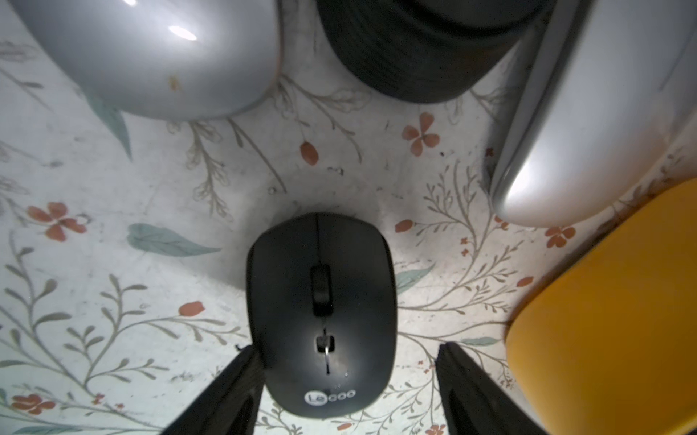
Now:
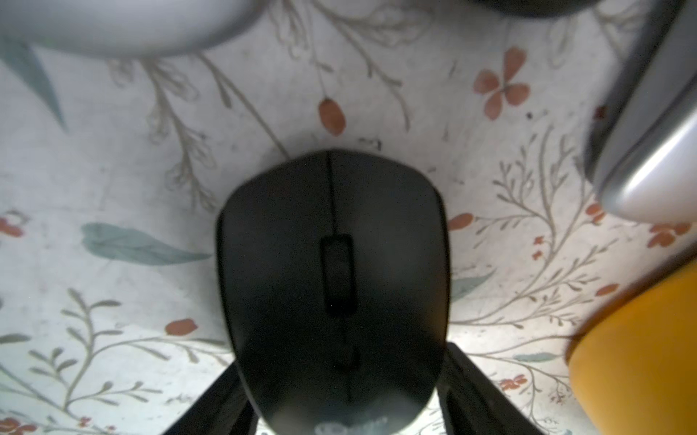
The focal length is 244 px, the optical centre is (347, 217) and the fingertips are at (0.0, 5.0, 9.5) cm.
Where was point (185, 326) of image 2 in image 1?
[194, 308]
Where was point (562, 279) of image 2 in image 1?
[487, 272]
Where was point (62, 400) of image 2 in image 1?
[83, 376]
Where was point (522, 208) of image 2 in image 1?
[448, 216]
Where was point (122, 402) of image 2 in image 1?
[134, 379]
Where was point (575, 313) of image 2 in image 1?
[504, 301]
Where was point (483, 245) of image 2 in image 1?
[423, 244]
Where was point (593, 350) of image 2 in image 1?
[522, 335]
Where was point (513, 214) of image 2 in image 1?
[441, 221]
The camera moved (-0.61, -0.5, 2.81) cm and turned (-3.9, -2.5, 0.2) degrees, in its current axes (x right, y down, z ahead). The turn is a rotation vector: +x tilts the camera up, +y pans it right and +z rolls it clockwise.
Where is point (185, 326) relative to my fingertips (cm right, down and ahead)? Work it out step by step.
Same point in image 1: (194, 308)
Lens distortion: small
Corrected for the turn = (194, 308) rotated by (3.9, 2.5, -0.2) degrees = (212, 288)
Parallax in y = 288 - 326 = -38 px
Pixels from centre = 288 - 217 = 71 px
Depth = (focal length * move down - pixels from centre * move ahead) / parallax = (244 * (-0.5) - 71 * 2.81) / (-38) = (-122 - 199.51) / (-38) = -321.51 / (-38) = 8.5 cm
Right of the camera: about -5.6 cm
Down from the camera: about 3.6 cm
Offset = (right, down, depth) - fingertips = (-5.6, 3.6, 8.5) - (0.0, 5.0, 9.5) = (-5.6, -1.4, -1.0) cm
Is that point where the fingertips would close? no
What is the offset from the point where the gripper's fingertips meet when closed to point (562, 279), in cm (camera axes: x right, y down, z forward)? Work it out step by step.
Same point in image 1: (487, 272)
Lens distortion: small
Corrected for the turn = (487, 272) rotated by (3.9, 2.5, -0.2) degrees = (500, 255)
Parallax in x = 500 - 562 = -62 px
Pixels from centre = 500 - 347 = 153 px
Depth = (focal length * move right - pixels from centre * move ahead) / parallax = (244 * (-0.61) - 153 * 2.81) / (-62) = (-148.84 - 429.93) / (-62) = -578.77 / (-62) = 9.3 cm
Right of the camera: about 8.2 cm
Down from the camera: about 2.2 cm
Offset = (right, down, depth) - fingertips = (8.2, 2.2, 9.3) - (0.0, 5.0, 9.5) = (8.2, -2.8, -0.2) cm
Is that point where the fingertips would close? no
